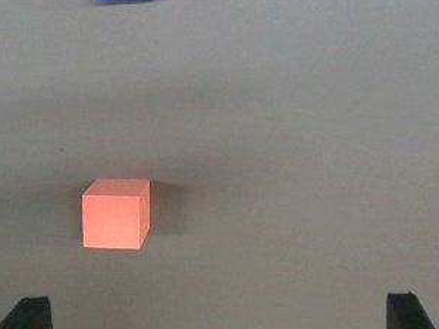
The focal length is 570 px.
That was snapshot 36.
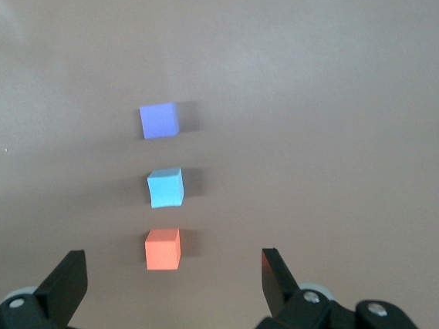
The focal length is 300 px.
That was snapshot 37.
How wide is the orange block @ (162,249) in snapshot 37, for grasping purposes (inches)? About 2.8 inches.
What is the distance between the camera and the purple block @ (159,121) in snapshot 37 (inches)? Around 21.5 inches.
